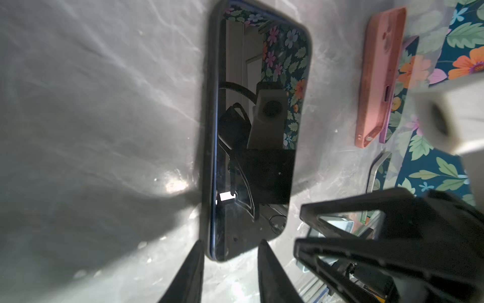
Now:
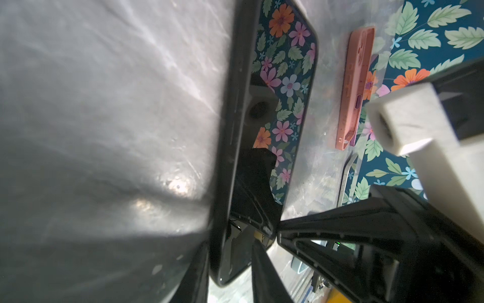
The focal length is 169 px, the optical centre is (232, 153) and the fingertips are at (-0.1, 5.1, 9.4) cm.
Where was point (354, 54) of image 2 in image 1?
[373, 41]
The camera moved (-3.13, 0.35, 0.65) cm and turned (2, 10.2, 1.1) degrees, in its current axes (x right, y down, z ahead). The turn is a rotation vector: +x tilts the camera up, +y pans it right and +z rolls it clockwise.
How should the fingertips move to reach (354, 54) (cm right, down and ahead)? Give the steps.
Same point in image 1: (373, 41)
Lens distortion: small
Corrected for the turn = (373, 41) rotated by (-2, -10.2, -1.1) degrees = (324, 59)
Parallax in x = 324 - 354 = -30 px
Pixels from centre = 324 - 232 = 92 px
Depth = (focal length * move right - pixels from centre * move ahead) / parallax = (169 * (-3.13) - 92 * 0.65) / (-30) = (-528.97 - 59.8) / (-30) = -588.77 / (-30) = 19.6 cm
Right of the camera ~ 14.2 cm
Down from the camera ~ -10.8 cm
From the fingertips = (right, down, depth) - fingertips = (14.2, -10.8, 19.6) - (-0.1, 5.1, 9.4) = (14.3, -15.9, 10.2) cm
Between the fingers? no
